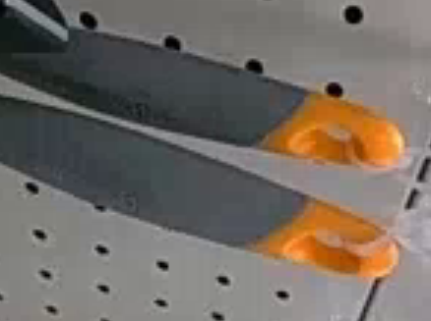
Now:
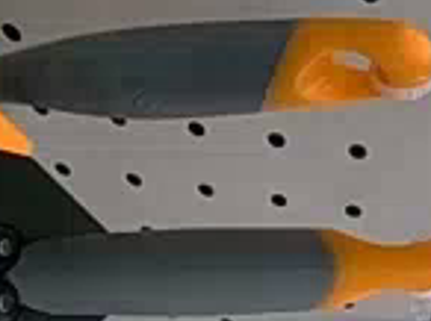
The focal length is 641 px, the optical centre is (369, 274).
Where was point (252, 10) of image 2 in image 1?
hidden
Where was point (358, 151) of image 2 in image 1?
hidden
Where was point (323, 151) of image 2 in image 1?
hidden
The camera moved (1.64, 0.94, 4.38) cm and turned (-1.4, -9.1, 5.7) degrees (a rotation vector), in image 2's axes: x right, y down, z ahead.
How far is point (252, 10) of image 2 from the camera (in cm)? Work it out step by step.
In image 1: hidden, so can't triangulate
Depth by eye ≈ 19.0 cm
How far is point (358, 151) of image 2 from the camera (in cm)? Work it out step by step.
In image 1: hidden, so can't triangulate
Depth by eye ≈ 22.8 cm
